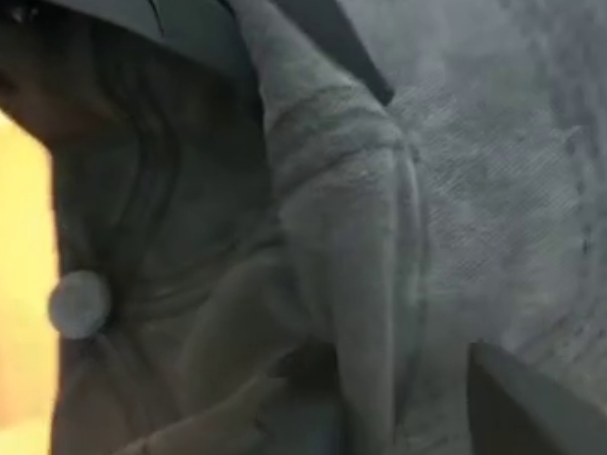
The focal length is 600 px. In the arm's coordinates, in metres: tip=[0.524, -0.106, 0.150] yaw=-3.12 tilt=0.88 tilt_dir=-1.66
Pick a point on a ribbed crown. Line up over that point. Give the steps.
Ribbed crown: at (192, 234)
Where the gripper would land: (420, 366)
Error right in the picture ≈ -0.045 m
Error up in the picture ≈ 0.029 m
Picture right, in the arm's axes = (cos(yaw), sin(yaw)) = (cos(-3.12), sin(-3.12)) = (-1.000, -0.022)
Picture up, in the arm's axes = (-sin(yaw), cos(yaw)) = (0.022, -1.000)
Move = error right · picture right + error up · picture up = -0.045 · (-1.000, -0.022) + 0.029 · (0.022, -1.000) = (0.046, -0.028) m
Target = tip + move = (0.524, -0.106) + (0.046, -0.028) = (0.570, -0.134) m
Distance to move = √(0.046² + (-0.028)²) = 0.054 m
Lined up already (within 0.02 m)? 0.054 ≥ 0.02, so no
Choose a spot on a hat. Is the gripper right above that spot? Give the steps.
Hat: at (365, 328)
Where the gripper would land: (420, 366)
Error right in the picture ≈ -0.013 m
Error up in the picture ≈ -0.002 m
Picture right, in the arm's axes = (cos(yaw), sin(yaw)) = (cos(-3.12), sin(-3.12)) = (-1.000, -0.022)
Picture up, in the arm's axes = (-sin(yaw), cos(yaw)) = (0.022, -1.000)
Move = error right · picture right + error up · picture up = -0.013 · (-1.000, -0.022) + (-0.002) · (0.022, -1.000) = (0.013, 0.002) m
Target = tip + move = (0.524, -0.106) + (0.013, 0.002) = (0.537, -0.104) m
Distance to move = √(0.013² + 0.002²) = 0.013 m
Lined up (within 0.02 m)? 0.013 < 0.02, so yes
